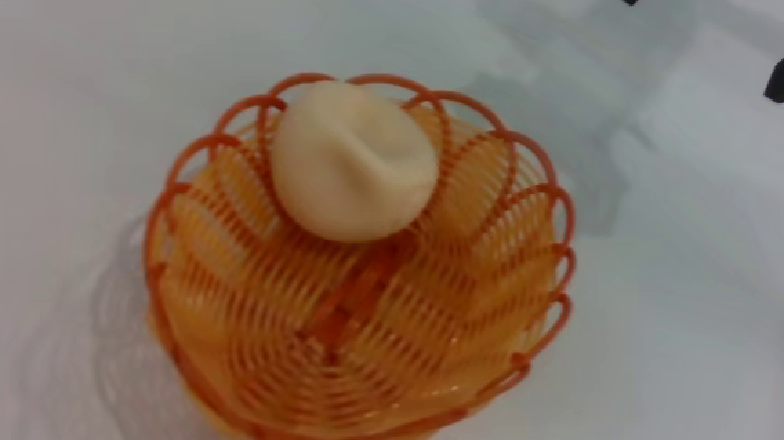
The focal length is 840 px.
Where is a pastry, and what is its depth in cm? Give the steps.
Position in the image: (354, 159)
Edge pixels: (275, 133), (430, 199)
Span in pixels = sqrt((430 - 275)^2 + (199 - 133)^2) = 168 px
True span: about 5.8 cm
Distance from the camera = focal length * true span / span in pixels = 840 * 5.8 / 168 = 29.0 cm
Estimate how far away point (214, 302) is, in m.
0.27
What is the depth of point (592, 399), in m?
0.32
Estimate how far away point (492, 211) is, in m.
0.33
